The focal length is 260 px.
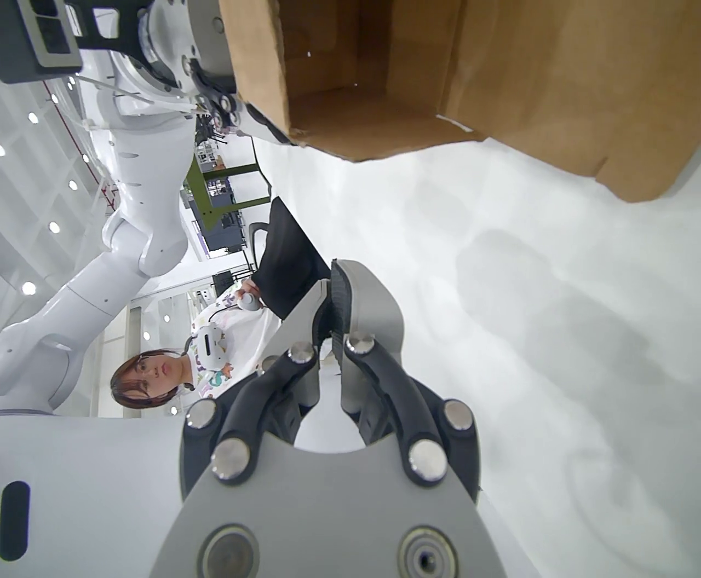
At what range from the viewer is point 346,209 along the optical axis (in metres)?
0.271

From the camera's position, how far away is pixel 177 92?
210mm

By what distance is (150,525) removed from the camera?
0.248m

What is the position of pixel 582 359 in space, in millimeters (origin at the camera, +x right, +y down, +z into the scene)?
(101, 37, 106)

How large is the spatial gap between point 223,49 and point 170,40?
0.039 metres

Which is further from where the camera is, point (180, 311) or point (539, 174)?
point (180, 311)

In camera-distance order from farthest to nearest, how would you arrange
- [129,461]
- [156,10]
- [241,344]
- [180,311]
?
1. [180,311]
2. [241,344]
3. [129,461]
4. [156,10]

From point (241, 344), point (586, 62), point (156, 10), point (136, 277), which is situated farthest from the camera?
point (241, 344)

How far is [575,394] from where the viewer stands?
0.372 ft

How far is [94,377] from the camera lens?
11.232 feet

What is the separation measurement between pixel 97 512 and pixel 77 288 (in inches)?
12.71

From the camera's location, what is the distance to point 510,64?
0.092 m

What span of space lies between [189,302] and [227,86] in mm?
5277

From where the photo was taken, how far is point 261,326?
87.1cm

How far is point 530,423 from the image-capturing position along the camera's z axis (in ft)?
0.476

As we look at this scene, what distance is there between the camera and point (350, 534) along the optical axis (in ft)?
0.150

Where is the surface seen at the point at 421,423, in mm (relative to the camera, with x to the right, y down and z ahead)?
(18, 37, 63)

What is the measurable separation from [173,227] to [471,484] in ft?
1.606

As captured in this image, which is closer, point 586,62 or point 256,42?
point 586,62

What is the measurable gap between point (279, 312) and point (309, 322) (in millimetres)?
560

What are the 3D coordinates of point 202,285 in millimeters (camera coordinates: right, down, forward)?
(-2616, 202, 4589)

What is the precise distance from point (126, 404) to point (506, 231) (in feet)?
3.453

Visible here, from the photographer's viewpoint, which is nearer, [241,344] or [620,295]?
[620,295]
